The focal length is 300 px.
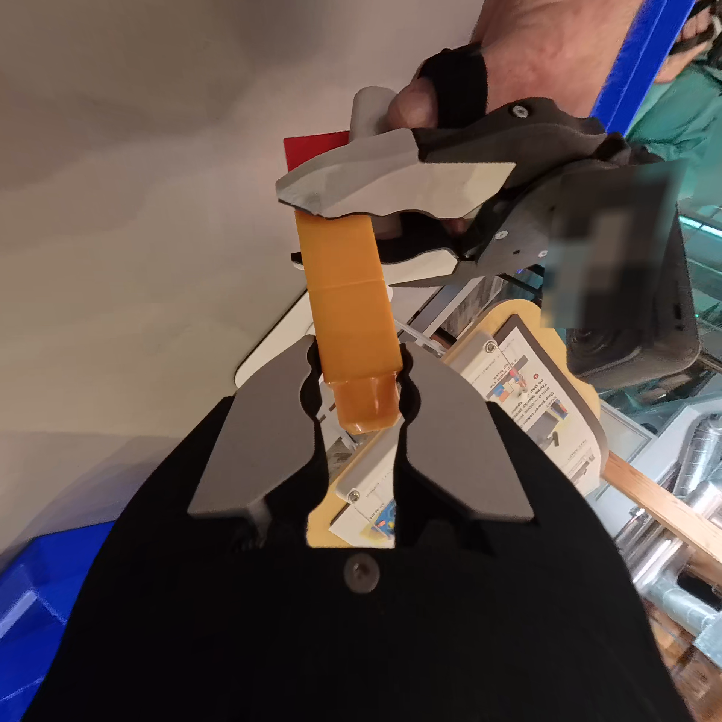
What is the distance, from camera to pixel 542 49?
0.392 feet

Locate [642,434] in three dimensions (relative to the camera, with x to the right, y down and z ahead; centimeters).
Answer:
(315.6, 82.4, 339.7)

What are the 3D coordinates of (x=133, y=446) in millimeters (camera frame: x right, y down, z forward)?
(-220, 83, 293)

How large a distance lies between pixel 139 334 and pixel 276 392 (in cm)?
19.6

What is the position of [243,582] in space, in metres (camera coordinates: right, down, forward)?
(-0.019, 0.036, 0.049)

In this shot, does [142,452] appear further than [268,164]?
Yes

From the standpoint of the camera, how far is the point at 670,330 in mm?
115

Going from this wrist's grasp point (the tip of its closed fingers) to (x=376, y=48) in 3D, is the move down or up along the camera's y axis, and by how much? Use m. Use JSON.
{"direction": "up", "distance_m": 0.218}

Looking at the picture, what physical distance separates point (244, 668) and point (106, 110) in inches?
8.73

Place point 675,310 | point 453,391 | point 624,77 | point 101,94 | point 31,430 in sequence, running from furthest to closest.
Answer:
point 624,77
point 31,430
point 101,94
point 675,310
point 453,391

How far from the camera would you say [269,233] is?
25.2 centimetres

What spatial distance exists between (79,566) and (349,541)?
0.248 metres

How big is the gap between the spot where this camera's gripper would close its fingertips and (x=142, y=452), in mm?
291

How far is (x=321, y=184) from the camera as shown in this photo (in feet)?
0.382

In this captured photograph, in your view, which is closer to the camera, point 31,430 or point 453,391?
point 453,391

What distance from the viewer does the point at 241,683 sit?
3.9 centimetres

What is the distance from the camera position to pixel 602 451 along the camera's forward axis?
41.7 cm

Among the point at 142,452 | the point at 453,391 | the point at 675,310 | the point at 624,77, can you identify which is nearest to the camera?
the point at 453,391

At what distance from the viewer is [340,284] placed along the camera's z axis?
0.406 feet

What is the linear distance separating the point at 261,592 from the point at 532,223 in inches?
6.84

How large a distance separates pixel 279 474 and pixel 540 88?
0.177 metres

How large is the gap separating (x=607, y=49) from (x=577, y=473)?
43.2cm

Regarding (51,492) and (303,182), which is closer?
(303,182)

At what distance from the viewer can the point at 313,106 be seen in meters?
0.213

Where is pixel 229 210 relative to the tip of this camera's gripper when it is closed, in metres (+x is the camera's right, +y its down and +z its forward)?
(-0.095, -0.101, 0.073)

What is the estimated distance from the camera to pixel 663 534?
2.289m

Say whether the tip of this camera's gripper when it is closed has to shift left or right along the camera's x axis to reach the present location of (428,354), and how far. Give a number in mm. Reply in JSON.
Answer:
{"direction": "right", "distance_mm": 26}
